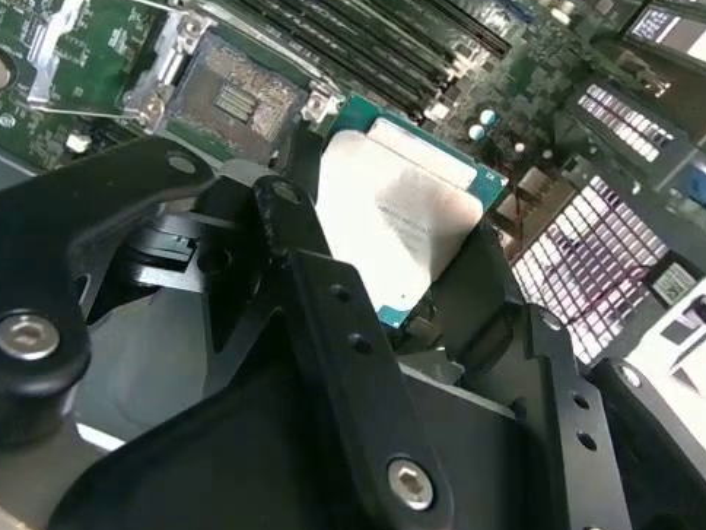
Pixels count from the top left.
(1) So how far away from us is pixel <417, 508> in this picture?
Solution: approx. 0.062 m
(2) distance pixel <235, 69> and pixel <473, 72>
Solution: approx. 0.122 m
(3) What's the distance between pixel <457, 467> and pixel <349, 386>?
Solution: approx. 0.021 m
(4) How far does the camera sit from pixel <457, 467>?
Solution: approx. 0.079 m
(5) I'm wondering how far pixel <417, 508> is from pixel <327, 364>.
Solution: approx. 0.020 m
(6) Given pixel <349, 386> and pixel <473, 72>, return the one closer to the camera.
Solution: pixel <349, 386>
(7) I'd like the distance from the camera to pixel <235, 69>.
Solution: approx. 0.287 m
